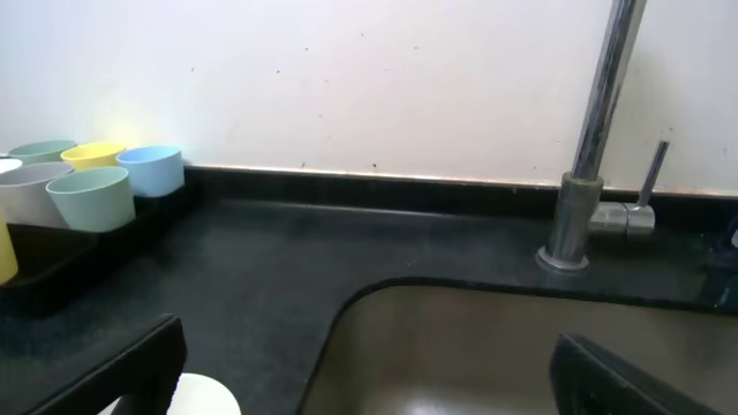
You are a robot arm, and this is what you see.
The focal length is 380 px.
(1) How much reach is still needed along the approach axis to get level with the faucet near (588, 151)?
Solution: 255 mm
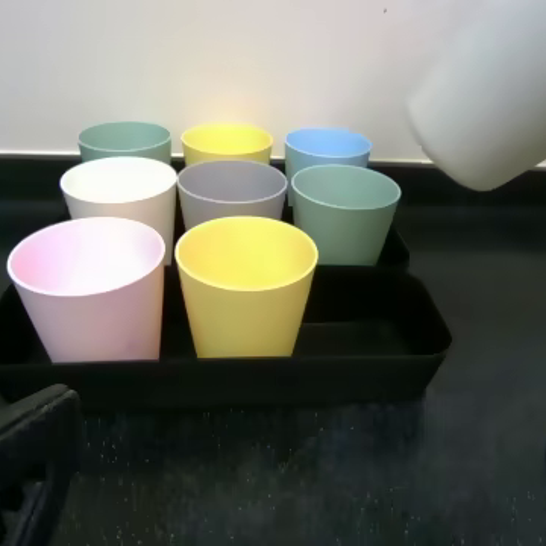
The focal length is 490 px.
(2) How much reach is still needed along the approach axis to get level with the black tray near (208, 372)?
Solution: 135 mm
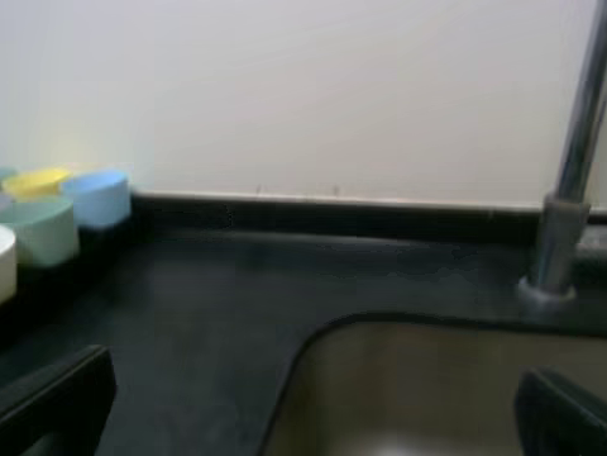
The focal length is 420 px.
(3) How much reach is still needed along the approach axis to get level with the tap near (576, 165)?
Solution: 251 mm
